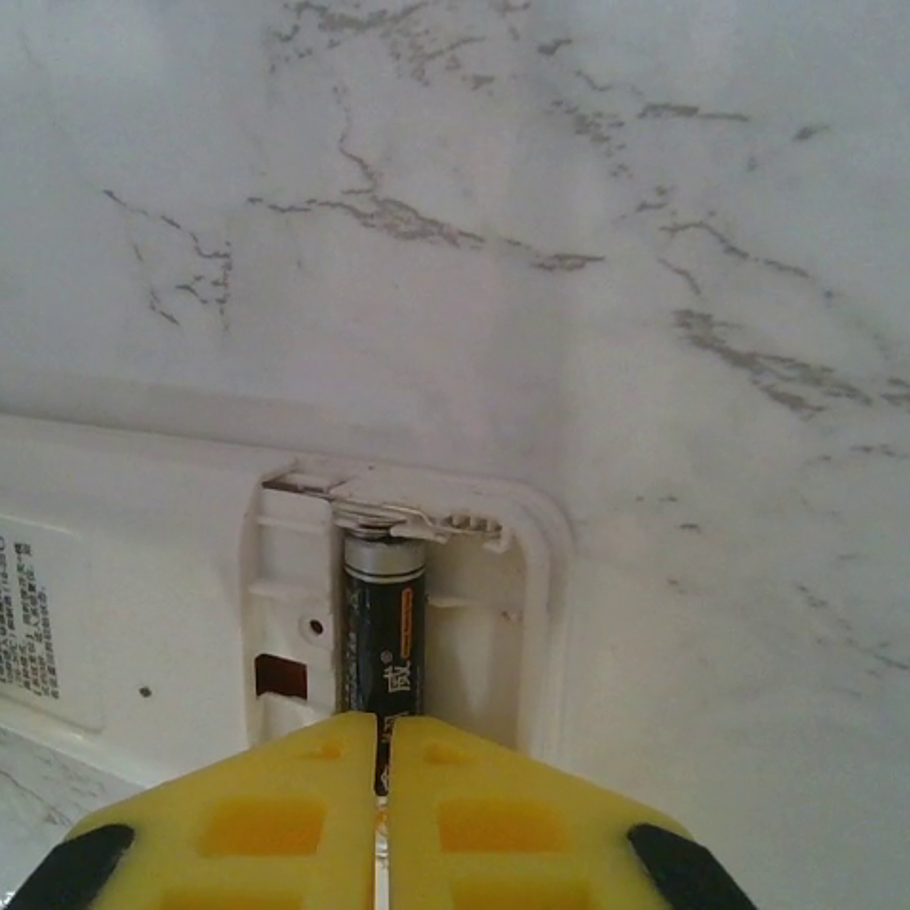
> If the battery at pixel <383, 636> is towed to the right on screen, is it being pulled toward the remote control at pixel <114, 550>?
No.
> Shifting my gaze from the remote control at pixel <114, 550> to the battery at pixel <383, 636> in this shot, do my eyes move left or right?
Right.
